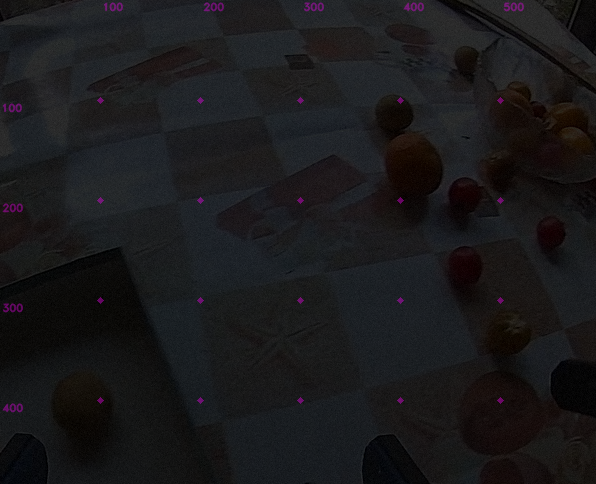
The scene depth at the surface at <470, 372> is 21.2 centimeters.
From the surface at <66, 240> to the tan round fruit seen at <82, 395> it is 10.6 centimeters.
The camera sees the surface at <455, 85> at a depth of 36.0 centimeters.
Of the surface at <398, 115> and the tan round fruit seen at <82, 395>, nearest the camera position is the tan round fruit seen at <82, 395>.
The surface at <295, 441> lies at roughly 18.4 centimeters from the camera.
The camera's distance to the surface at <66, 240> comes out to 23.3 centimeters.
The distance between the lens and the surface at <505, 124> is 28.3 centimeters.
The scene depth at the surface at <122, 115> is 29.9 centimeters.
